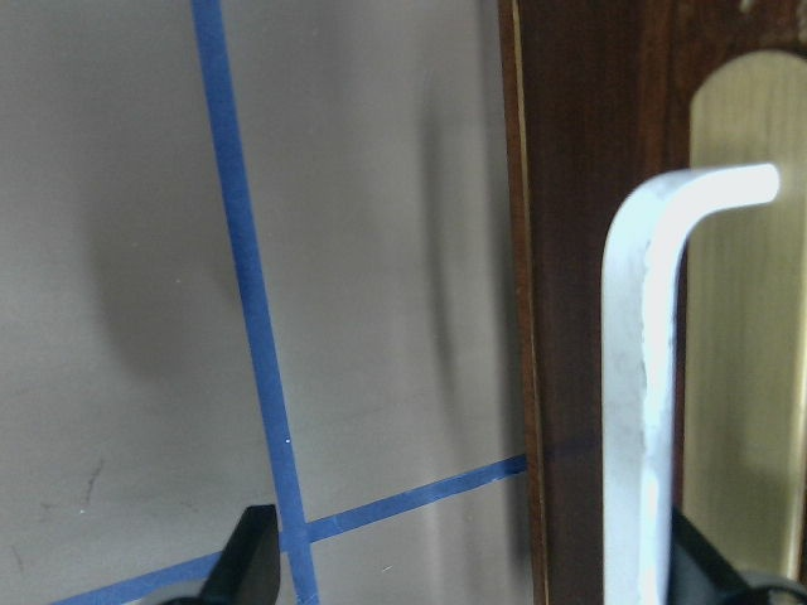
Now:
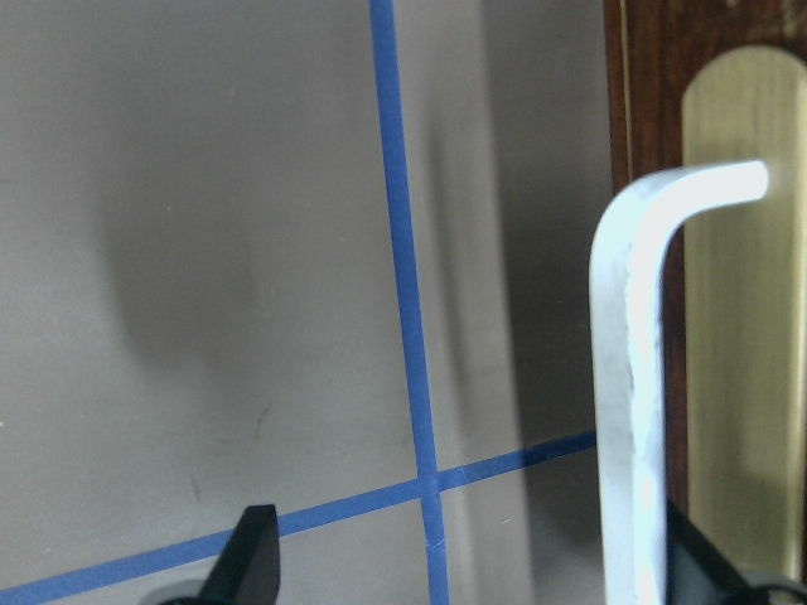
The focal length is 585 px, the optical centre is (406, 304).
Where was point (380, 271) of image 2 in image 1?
[226, 313]
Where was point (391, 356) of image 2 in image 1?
[244, 403]
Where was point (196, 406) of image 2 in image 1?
[11, 469]
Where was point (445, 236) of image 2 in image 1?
[302, 272]
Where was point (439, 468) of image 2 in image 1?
[307, 519]
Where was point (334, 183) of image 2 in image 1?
[165, 218]
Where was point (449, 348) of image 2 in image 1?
[312, 391]
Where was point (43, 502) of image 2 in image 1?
out of view
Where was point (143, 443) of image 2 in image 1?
out of view
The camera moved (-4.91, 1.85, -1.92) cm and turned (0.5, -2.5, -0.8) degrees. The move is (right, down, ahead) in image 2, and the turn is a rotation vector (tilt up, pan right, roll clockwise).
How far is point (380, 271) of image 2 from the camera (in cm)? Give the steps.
Same point in image 1: (226, 313)
Lens distortion: small
Without the rotation = (226, 313) rotated by (-0.5, 2.5, 0.8) degrees = (253, 316)
Parallax in x = 253 - 380 = -127 px
Pixels from centre = 253 - 406 = -153 px
Depth = (focal length · move right - pixels from centre · move ahead) / parallax = (585 · (-4.91) - (-153) · (-1.92)) / (-127) = (-2872.35 - 293.76) / (-127) = -3166.11 / (-127) = 24.9 cm
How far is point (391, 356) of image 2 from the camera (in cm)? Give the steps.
Same point in image 1: (244, 403)
Lens distortion: small
Without the rotation = (244, 403) rotated by (-0.5, 2.5, 0.8) degrees = (270, 405)
Parallax in x = 270 - 391 = -121 px
Pixels from centre = 270 - 406 = -136 px
Depth = (focal length · move right - pixels from centre · move ahead) / parallax = (585 · (-4.91) - (-136) · (-1.92)) / (-121) = (-2872.35 - 261.12) / (-121) = -3133.47 / (-121) = 25.9 cm
